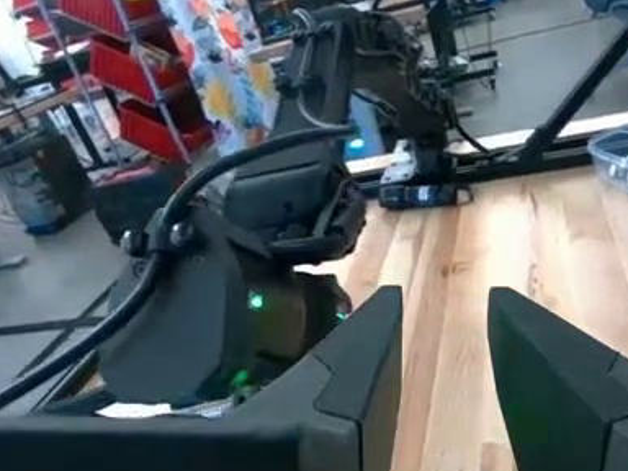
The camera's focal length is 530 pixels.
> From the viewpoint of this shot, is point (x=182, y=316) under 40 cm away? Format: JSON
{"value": true}
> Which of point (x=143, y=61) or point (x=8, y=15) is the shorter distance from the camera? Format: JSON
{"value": "point (x=143, y=61)"}
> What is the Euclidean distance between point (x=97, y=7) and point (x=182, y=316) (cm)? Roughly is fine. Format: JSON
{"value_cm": 287}
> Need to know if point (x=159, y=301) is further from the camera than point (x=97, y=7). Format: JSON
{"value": false}
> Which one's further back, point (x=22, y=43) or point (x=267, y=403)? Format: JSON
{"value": "point (x=22, y=43)"}
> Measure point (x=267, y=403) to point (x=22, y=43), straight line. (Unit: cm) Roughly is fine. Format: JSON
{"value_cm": 449}
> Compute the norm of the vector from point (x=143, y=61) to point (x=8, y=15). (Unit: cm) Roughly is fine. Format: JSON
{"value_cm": 171}
